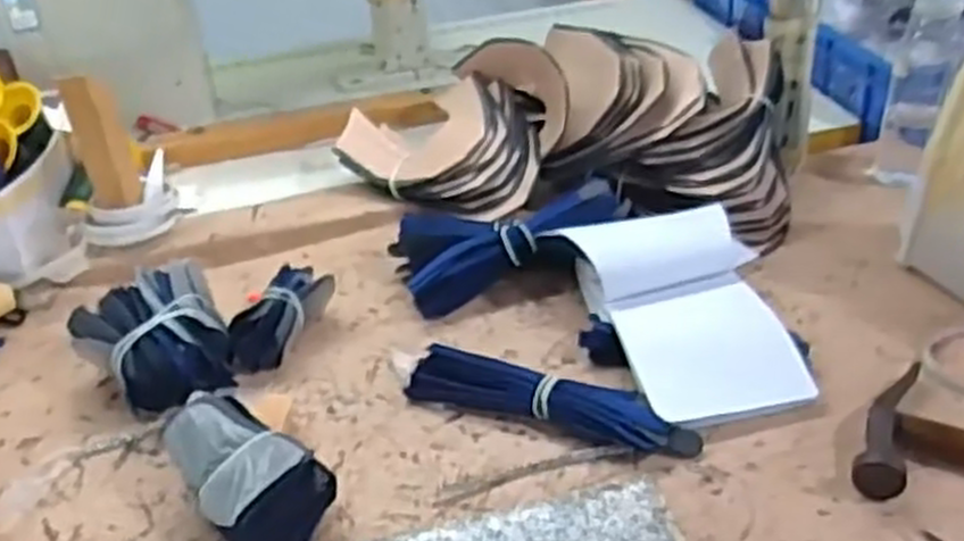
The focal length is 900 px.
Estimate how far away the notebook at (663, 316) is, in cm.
73.4
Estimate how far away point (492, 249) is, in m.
0.79
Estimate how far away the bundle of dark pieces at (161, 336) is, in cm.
73.6
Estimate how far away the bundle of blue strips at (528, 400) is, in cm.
68.4
